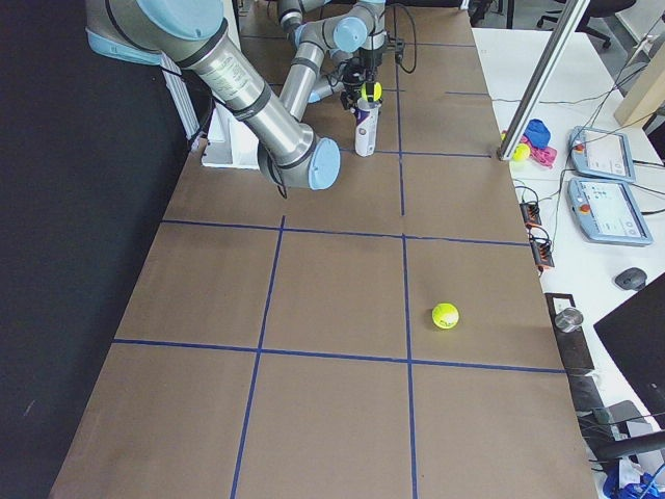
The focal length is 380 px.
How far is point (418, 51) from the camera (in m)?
1.879
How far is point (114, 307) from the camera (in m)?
1.190
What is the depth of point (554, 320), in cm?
108.1
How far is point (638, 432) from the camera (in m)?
0.974
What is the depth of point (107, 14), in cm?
60.9
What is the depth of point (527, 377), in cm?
97.9
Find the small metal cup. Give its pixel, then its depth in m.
(567, 319), 1.079 m
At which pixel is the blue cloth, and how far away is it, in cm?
(536, 131), 167.1 cm
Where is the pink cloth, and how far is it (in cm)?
(547, 156), 157.3 cm
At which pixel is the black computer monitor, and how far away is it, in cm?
(634, 333), 88.4 cm
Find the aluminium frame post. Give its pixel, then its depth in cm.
(566, 23), 102.9 cm
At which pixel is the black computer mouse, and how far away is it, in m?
(631, 279), 1.233 m
